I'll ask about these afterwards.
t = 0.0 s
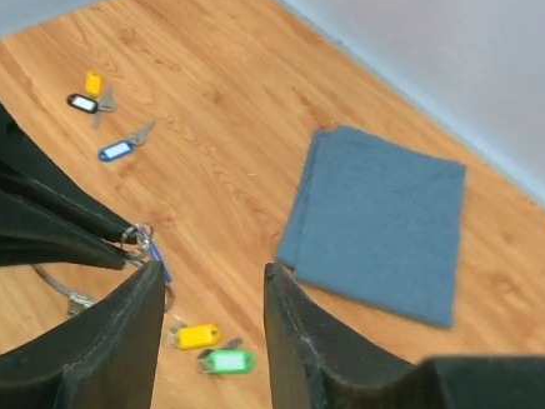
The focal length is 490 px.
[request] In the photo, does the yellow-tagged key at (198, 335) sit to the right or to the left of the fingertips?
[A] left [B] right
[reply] [A] left
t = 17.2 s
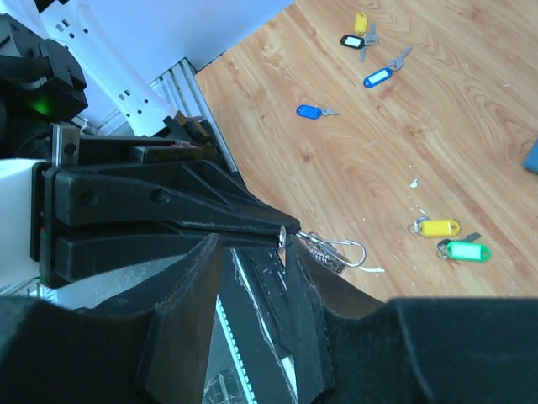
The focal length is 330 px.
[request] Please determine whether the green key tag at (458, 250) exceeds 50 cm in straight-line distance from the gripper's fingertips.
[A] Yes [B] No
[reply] [B] No
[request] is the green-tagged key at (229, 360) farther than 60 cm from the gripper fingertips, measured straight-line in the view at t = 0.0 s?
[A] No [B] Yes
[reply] [A] No
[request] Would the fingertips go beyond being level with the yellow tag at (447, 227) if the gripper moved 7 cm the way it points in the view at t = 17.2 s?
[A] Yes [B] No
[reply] [B] No
